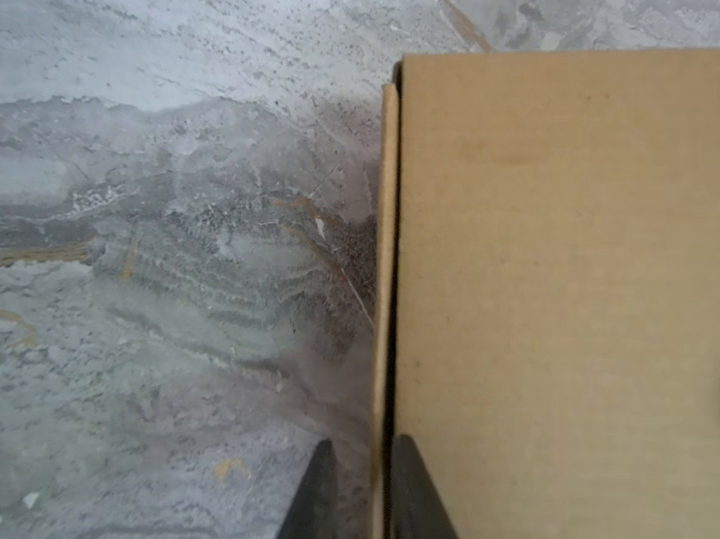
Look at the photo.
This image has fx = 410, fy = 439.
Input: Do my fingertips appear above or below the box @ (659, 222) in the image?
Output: below
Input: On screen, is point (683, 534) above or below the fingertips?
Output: below
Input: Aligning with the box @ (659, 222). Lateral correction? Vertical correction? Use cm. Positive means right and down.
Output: (7.4, -4.5)
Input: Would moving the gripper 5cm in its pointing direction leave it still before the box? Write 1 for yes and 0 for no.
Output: 0
